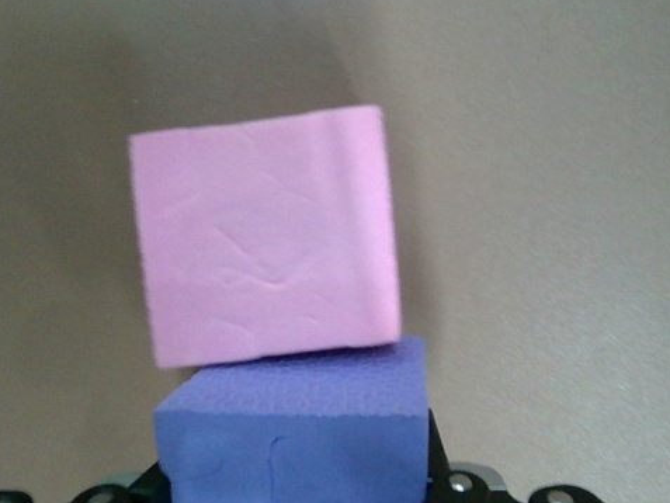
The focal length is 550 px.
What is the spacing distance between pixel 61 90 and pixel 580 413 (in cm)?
22.2

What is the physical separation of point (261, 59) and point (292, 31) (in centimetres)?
1.5

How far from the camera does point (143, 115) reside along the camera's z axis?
0.655 feet

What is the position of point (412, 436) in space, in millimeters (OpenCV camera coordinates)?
(15, 36, 106)

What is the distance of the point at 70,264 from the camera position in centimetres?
20.9

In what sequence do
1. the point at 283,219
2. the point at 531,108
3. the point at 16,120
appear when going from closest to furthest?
1. the point at 283,219
2. the point at 531,108
3. the point at 16,120

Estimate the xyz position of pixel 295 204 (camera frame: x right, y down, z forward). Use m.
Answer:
(-0.009, -0.011, 0.131)

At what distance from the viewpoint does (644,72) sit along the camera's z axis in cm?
17.3

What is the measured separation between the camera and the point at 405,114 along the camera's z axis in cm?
18.6

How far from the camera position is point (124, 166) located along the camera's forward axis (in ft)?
0.664

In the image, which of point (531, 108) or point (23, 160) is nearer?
point (531, 108)

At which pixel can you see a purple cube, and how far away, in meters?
[299,457], 0.108 meters

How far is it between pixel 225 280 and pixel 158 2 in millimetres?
121

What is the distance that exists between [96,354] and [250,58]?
0.126 meters

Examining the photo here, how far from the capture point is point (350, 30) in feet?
0.610

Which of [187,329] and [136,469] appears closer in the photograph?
[187,329]

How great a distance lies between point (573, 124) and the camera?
7.02 inches

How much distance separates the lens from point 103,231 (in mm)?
206
